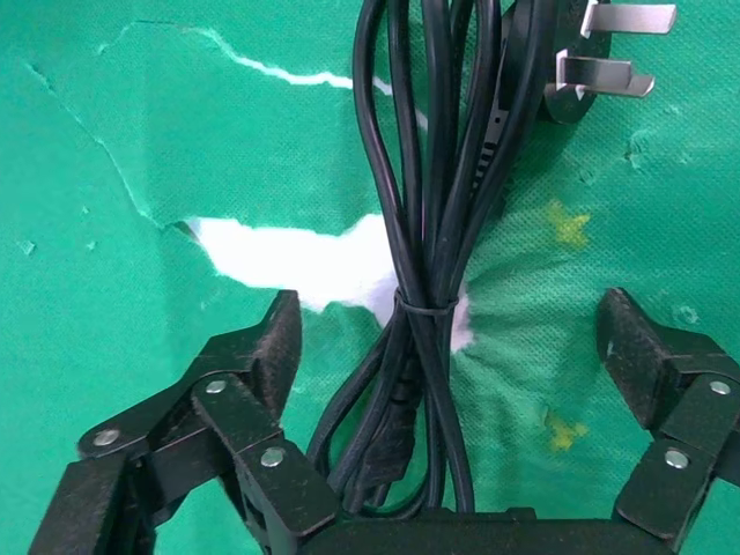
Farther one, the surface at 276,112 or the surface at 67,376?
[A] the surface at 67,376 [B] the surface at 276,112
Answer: [A] the surface at 67,376
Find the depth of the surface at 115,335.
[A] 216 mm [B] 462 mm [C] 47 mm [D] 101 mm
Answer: [A] 216 mm
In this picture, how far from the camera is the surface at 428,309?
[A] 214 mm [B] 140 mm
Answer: [B] 140 mm
